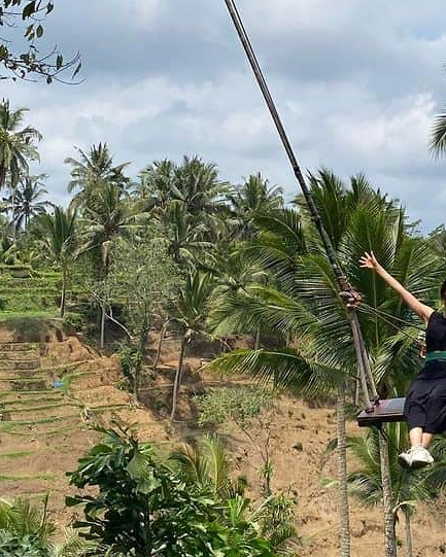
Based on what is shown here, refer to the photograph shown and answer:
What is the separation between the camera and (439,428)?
5758mm

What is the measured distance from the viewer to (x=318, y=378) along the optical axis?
14.5m

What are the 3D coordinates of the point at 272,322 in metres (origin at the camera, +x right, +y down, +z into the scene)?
(0.81, 0.70, 14.49)

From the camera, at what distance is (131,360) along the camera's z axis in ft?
133

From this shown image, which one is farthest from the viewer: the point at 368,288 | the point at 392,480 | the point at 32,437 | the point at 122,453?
the point at 32,437

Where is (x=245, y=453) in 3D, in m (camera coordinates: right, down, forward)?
(1.01, 7.14, 37.56)

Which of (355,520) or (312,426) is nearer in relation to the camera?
(355,520)

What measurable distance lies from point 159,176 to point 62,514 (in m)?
24.6

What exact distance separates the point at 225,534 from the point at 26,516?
380 inches

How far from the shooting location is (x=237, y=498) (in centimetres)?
695

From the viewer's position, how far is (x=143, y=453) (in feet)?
20.0

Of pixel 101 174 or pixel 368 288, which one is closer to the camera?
pixel 368 288

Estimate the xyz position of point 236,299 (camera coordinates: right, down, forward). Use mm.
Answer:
(274, 371, 16697)

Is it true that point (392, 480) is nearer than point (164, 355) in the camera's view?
Yes

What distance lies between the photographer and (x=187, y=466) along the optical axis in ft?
56.0

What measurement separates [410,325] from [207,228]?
36.2 metres

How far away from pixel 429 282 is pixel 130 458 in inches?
298

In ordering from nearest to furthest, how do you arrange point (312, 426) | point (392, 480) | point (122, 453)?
point (122, 453), point (392, 480), point (312, 426)

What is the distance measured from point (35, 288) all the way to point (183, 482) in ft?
144

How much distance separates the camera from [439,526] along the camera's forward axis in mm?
36234

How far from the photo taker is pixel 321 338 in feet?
42.7

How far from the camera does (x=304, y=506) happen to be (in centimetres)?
3533

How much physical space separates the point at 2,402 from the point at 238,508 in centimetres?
3139
